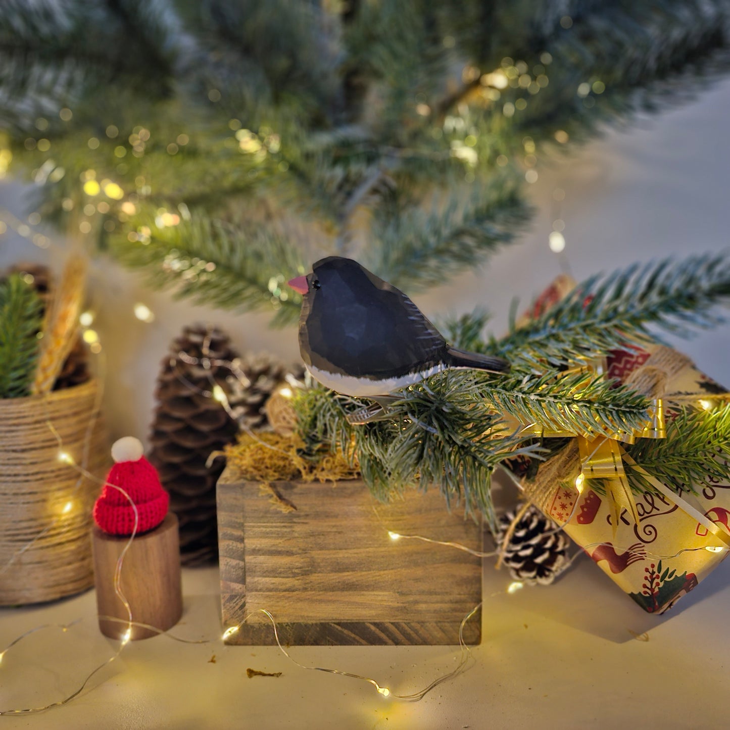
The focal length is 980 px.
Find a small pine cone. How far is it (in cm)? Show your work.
Location: (533, 547)
Endpoints: (511, 509), (552, 580)
Apparent size = √((552 − 511)² + (580 − 509)²) = 82 px
Physical size ≈ 4.8 cm
Depth = focal length × physical size / apparent size = 980 × 4.8 / 82 = 57.4 cm
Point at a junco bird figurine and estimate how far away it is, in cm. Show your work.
Location: (369, 333)
Endpoints: (288, 282), (505, 370)
Apparent size = √((505 − 288)² + (370 − 282)²) = 234 px
Physical size ≈ 10.6 cm
Depth = focal length × physical size / apparent size = 980 × 10.6 / 234 = 44.4 cm
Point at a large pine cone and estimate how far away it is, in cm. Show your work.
Location: (202, 426)
Endpoints: (182, 562), (220, 330)
Apparent size = √((220 − 182)² + (562 − 330)²) = 235 px
Physical size ≈ 15.1 cm
Depth = focal length × physical size / apparent size = 980 × 15.1 / 235 = 63.0 cm
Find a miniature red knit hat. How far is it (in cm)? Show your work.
Location: (136, 490)
Endpoints: (128, 534), (134, 438)
Apparent size = √((134 − 128)² + (534 − 438)²) = 96 px
Physical size ≈ 5.2 cm
Depth = focal length × physical size / apparent size = 980 × 5.2 / 96 = 53.1 cm
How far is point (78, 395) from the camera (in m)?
0.585
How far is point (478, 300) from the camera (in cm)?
69.6
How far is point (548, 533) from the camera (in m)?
0.564
